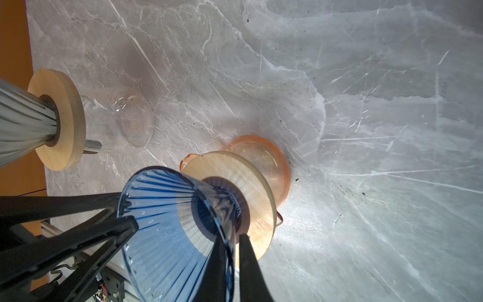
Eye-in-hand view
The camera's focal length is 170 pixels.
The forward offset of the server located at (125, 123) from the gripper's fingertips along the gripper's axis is 261mm.
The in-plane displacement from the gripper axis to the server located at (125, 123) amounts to 215mm to the left and 26mm down.
